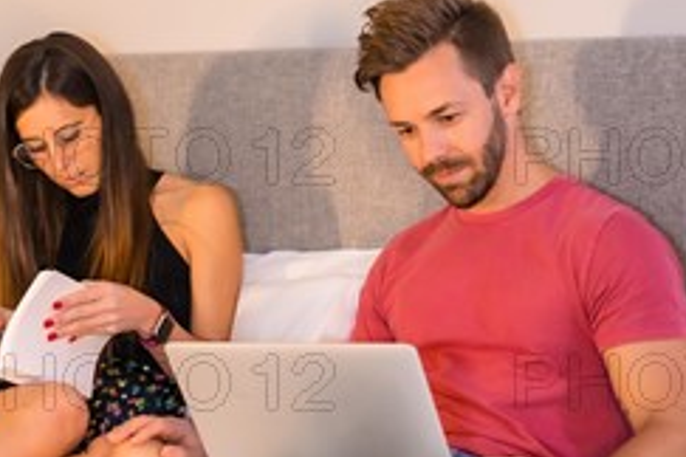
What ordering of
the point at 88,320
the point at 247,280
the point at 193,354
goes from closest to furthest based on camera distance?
the point at 193,354, the point at 88,320, the point at 247,280

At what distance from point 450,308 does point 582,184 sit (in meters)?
0.28

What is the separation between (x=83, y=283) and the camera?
2665 mm

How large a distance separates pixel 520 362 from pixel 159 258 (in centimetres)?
76

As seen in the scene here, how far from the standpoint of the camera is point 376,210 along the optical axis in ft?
10.2

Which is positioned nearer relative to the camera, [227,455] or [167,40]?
[227,455]

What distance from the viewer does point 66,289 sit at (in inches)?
104

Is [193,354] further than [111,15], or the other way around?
[111,15]

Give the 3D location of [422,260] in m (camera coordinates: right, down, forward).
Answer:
(0.11, 0.05, 2.59)

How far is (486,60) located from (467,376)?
1.39 ft

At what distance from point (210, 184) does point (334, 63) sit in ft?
0.97

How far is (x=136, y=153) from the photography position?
9.77ft

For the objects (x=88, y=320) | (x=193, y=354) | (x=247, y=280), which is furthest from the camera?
(x=247, y=280)

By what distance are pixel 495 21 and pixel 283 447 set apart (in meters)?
0.65

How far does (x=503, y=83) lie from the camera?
2.49m

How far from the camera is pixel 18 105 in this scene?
2.96 m

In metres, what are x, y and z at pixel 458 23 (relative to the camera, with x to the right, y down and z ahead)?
(0.15, -0.27, 2.46)

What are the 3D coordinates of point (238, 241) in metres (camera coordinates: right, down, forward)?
(-0.17, 0.02, 2.99)

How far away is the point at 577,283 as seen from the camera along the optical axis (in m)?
2.38

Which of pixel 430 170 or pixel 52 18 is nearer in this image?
pixel 430 170

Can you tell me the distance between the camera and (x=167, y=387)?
2.75 m

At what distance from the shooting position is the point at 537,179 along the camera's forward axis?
2.52m

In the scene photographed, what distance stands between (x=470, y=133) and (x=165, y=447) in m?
0.62
